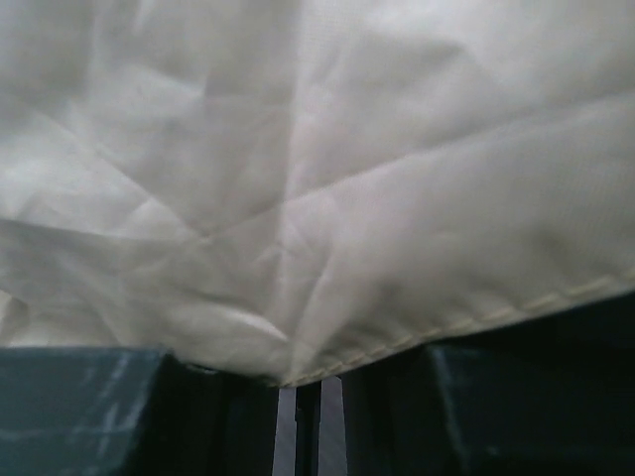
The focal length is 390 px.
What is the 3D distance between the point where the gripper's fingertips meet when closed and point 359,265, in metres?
0.09

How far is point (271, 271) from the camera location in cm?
6.3

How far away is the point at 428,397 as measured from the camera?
0.03 metres

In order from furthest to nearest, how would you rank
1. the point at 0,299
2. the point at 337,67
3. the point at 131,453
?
the point at 0,299 > the point at 337,67 > the point at 131,453

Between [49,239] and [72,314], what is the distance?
0.055ft

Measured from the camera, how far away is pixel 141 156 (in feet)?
0.21

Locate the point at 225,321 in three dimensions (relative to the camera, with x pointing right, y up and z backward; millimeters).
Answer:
(-16, -14, -66)

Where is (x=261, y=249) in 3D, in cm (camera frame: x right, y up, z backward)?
(-0.9, -0.2, -6.3)

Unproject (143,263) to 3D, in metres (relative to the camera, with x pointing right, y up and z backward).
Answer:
(-0.030, -0.004, -0.065)

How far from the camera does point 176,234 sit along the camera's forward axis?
64 mm

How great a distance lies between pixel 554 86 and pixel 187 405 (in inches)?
2.21

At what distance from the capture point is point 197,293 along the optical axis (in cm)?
6.6

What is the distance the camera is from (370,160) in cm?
5.6

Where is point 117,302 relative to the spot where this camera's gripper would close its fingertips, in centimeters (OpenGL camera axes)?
(-3.3, 0.6, 8.0)

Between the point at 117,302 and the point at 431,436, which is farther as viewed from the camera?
the point at 117,302

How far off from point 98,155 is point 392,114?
0.05 meters

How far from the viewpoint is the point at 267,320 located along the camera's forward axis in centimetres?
6.5

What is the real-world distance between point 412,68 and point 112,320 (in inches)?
2.62

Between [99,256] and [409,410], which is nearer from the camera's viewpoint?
[409,410]

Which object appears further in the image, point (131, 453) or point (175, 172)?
point (175, 172)

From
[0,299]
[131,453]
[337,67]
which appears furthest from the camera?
[0,299]

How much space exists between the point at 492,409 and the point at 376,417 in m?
0.01

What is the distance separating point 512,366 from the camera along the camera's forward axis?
33 millimetres

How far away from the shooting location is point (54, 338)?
0.07m

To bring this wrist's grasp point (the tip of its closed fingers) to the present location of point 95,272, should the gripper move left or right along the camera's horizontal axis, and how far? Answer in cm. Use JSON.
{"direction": "left", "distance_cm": 3.6}
